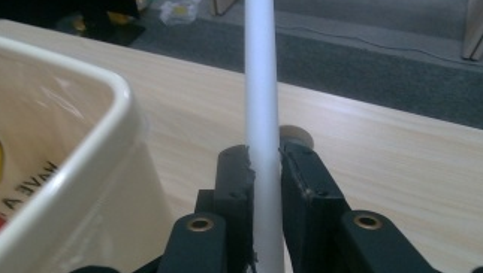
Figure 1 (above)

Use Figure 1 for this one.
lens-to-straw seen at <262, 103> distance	10.4 centimeters.
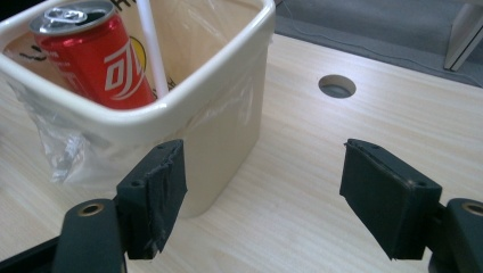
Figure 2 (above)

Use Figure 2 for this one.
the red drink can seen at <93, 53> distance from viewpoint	16.3 centimeters.
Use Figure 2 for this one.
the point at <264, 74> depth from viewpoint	21.5 centimeters.
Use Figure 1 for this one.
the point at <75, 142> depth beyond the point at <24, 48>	5.3 centimeters.
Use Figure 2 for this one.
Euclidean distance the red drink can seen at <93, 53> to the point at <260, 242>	19.5 centimeters.
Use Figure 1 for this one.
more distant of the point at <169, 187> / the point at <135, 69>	The point at <135, 69>.
